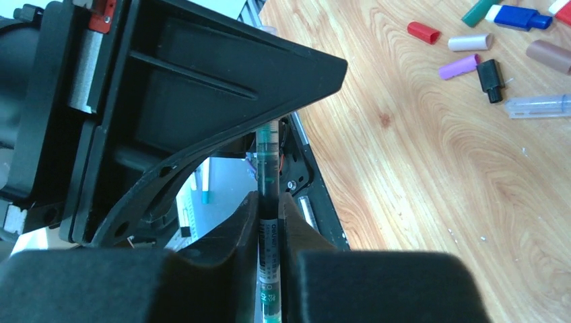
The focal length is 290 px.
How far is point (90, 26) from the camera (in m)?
0.101
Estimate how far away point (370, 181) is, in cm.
32.6
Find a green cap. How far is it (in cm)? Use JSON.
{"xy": [477, 13], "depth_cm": 23.9}
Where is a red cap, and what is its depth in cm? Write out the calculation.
Pixel: (427, 33)
Edges: (409, 24), (437, 39)
Size in pixels = √((437 - 409)² + (39 - 24)²) = 32 px
Physical size ≈ 3.1 cm
Depth = focal length × physical size / size in pixels = 290 × 3.1 / 32 = 28.1 cm
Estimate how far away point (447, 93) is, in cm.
26.2
